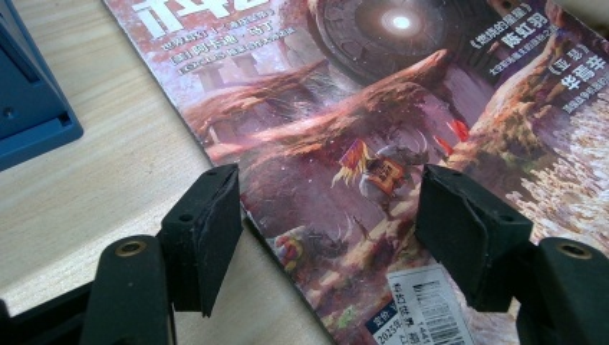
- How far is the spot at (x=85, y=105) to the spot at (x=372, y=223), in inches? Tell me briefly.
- The straight-line distance between the spot at (x=85, y=105) and the spot at (x=372, y=223) is 4.9 in.
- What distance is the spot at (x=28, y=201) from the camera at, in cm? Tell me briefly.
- The camera is separated from the spot at (x=28, y=201) by 10.4 cm.
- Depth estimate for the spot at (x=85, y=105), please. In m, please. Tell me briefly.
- Relative to the camera, the spot at (x=85, y=105) sits at a depth of 0.127 m.
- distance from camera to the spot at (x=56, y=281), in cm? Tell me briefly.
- In camera coordinates, the spot at (x=56, y=281) has a depth of 9.3 cm.
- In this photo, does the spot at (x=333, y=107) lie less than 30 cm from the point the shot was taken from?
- Yes.
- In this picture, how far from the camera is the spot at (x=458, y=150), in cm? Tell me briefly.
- From the viewpoint of this photo, the spot at (x=458, y=150) is 11.6 cm away.
